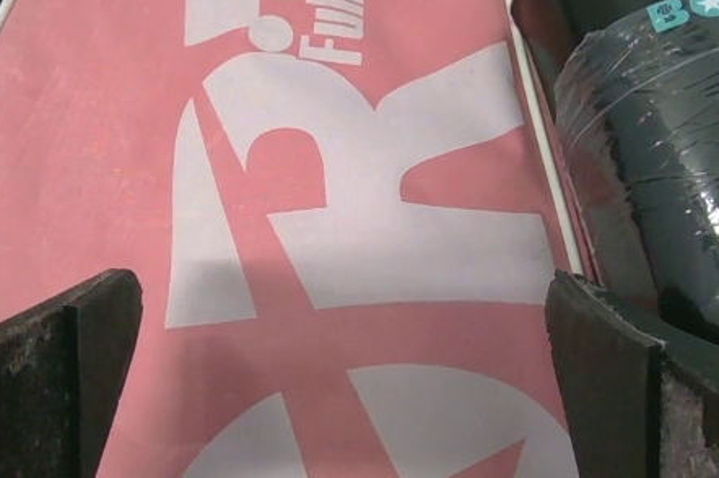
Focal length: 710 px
Does the dark tube at (x=711, y=156) lie closer than 0.04m to the tips of the claw?
no
